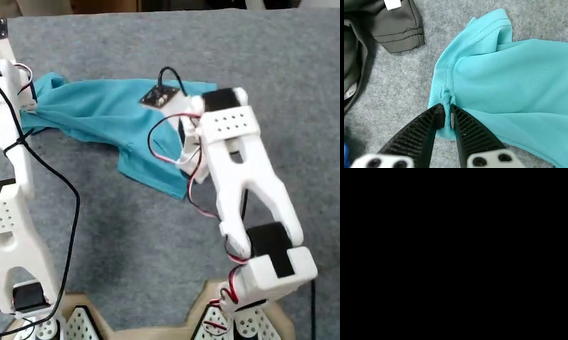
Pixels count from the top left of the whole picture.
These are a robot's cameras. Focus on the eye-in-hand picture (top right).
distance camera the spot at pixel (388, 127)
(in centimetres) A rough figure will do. 17 centimetres
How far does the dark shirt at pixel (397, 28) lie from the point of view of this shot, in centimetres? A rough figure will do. 16 centimetres
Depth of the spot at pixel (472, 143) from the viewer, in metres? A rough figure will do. 0.09 metres
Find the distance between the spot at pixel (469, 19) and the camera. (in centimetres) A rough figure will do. 16 centimetres
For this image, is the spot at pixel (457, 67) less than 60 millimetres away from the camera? No
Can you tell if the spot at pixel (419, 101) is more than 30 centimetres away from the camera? No
